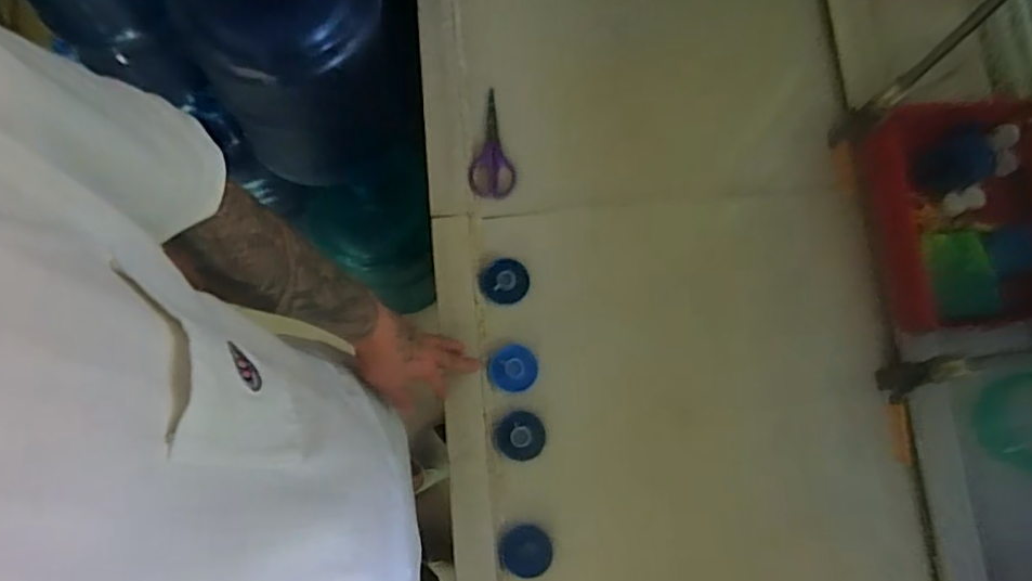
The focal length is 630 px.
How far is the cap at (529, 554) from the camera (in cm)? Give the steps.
Edges: (497, 551), (554, 551)
Physical size: about 6.3 cm
Apparent size = 554 - 497 = 57 px
Distance = focal length * physical size / apparent size = 630 * 6.3 / 57 = 69.6 cm
